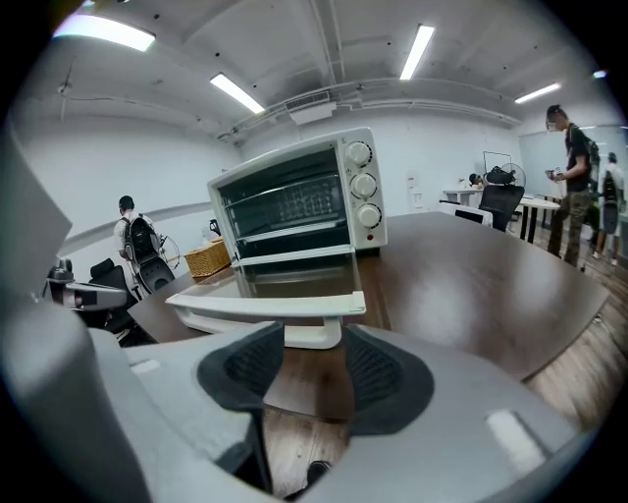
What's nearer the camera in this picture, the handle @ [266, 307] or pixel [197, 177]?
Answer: handle @ [266, 307]
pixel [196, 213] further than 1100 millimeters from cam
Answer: Yes.
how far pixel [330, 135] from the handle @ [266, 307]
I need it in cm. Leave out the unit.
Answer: 31.3
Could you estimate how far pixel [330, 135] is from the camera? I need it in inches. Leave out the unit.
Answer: 9.7
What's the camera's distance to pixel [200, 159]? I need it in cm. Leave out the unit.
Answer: 231.6
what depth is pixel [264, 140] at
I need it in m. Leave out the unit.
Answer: 3.304
